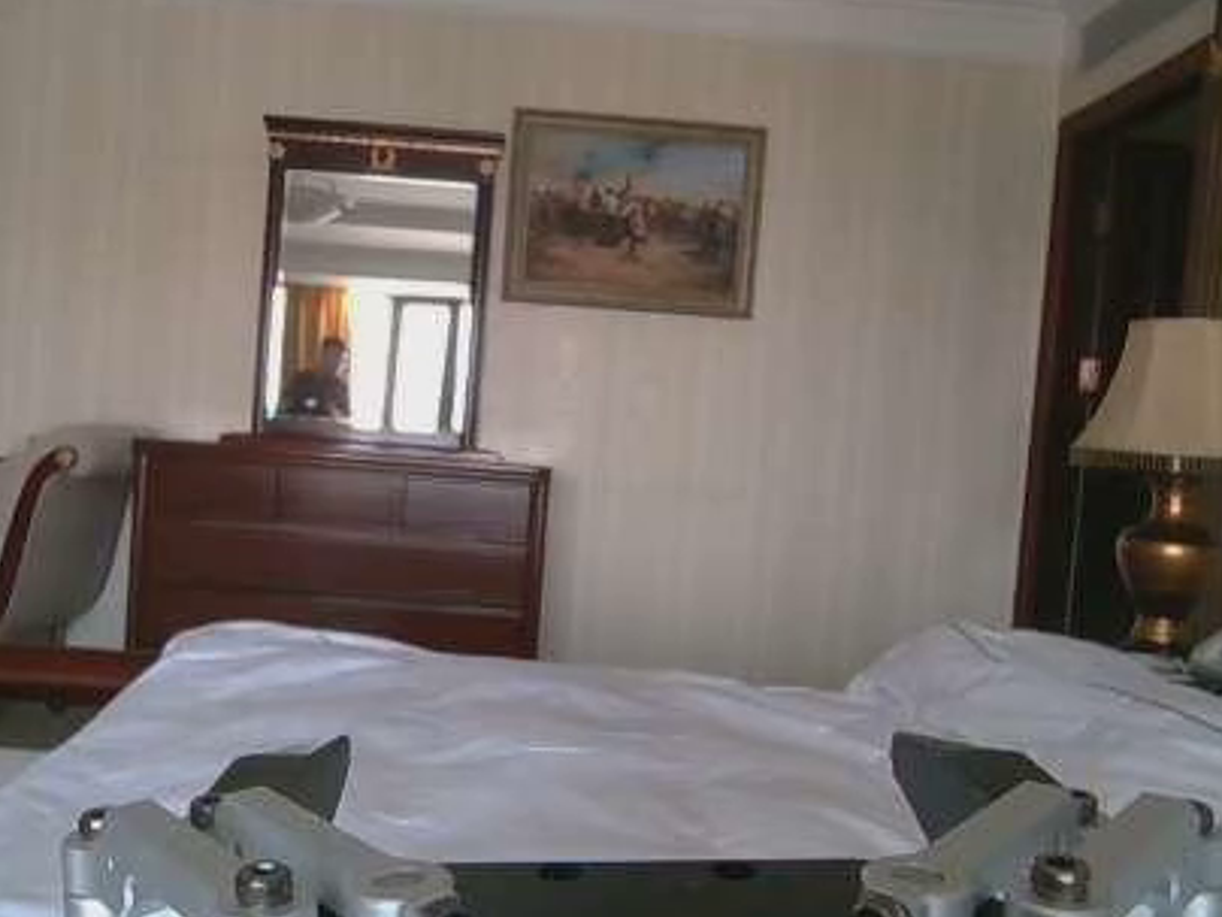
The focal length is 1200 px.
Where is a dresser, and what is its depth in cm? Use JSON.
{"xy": [415, 546], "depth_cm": 328.5}
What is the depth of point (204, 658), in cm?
163.3
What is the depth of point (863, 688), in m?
1.942
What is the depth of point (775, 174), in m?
3.737
